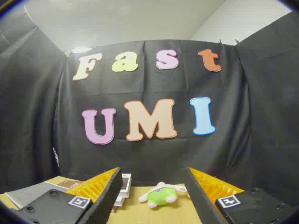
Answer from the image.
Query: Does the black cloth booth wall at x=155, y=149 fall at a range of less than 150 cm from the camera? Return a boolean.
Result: True
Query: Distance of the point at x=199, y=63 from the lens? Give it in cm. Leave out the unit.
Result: 102.7
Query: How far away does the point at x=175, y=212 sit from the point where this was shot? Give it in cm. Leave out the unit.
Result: 38.2
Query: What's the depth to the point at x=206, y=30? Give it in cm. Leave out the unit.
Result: 153.2
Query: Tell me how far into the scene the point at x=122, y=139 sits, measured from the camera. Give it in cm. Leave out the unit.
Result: 93.5
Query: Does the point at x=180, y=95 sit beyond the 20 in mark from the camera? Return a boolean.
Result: True
